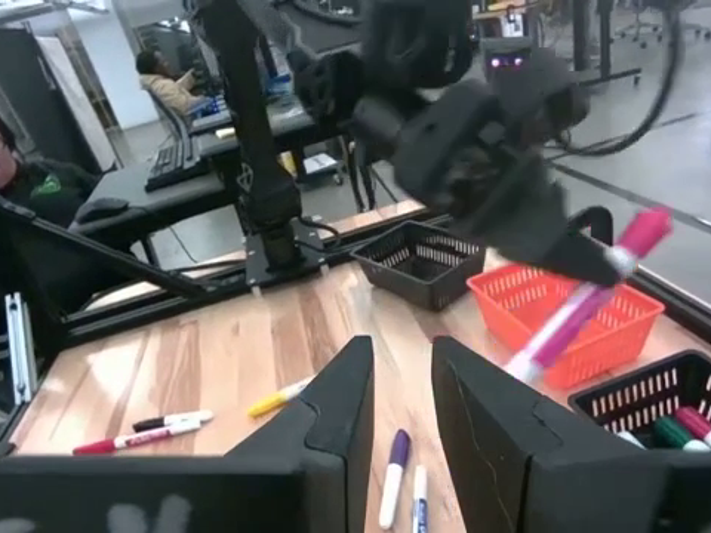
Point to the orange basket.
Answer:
(557, 298)

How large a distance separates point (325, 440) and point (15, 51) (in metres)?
4.38

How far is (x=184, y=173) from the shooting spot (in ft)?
3.85

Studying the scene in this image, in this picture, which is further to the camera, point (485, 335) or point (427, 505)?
point (485, 335)

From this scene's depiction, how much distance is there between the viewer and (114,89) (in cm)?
433.9

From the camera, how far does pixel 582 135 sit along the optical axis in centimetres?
333.1

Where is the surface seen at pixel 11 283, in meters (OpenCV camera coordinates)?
(-0.469, 0.023, 0.650)

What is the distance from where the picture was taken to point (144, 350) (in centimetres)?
66.0

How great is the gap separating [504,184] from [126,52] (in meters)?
4.89

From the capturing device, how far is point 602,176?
2.81 m

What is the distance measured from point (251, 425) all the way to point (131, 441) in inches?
5.08

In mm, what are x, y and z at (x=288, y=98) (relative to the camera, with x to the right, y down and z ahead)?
(-201, -503, 1439)

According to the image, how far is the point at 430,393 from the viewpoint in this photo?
1.524 ft

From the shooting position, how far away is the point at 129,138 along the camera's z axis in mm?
4368

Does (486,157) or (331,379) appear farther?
(486,157)

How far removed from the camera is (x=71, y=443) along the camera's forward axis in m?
0.52

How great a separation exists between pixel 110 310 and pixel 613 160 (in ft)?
10.08

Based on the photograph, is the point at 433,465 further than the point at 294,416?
Yes
